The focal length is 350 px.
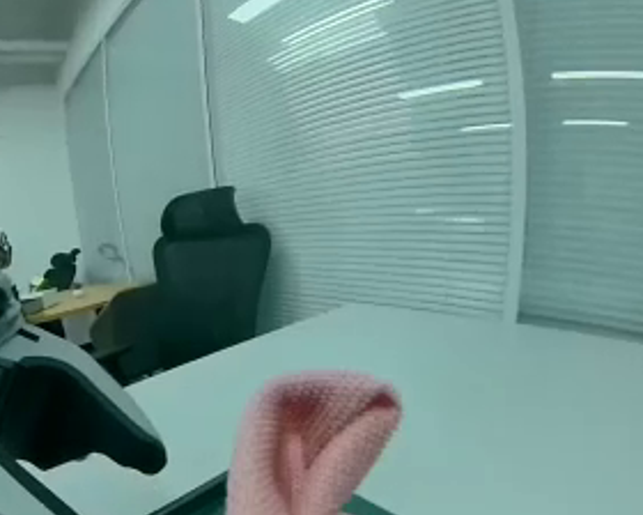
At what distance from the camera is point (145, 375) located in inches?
46.19

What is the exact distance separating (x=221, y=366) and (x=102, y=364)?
786 millimetres

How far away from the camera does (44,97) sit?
241.3 cm

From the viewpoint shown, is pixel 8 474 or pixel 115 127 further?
pixel 115 127

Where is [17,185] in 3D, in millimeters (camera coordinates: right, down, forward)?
(-2377, -714, 2273)

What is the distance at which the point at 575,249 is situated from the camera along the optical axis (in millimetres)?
669

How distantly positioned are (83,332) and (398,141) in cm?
275.2

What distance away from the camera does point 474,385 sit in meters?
0.443

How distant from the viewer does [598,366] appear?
18.41 inches

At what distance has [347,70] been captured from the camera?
0.942 meters

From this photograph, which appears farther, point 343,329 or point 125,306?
point 125,306

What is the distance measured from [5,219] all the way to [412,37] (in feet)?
9.900

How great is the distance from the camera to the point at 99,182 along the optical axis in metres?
2.157

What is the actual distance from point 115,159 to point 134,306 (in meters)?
1.176

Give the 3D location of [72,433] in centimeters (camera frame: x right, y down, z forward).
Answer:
(-14.4, 9.4, 15.3)

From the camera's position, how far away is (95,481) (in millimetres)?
262

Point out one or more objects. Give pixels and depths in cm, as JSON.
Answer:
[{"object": "folded pink knitted cloth", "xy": [297, 506], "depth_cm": 8.0}]

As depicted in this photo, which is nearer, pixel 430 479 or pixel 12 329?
pixel 12 329
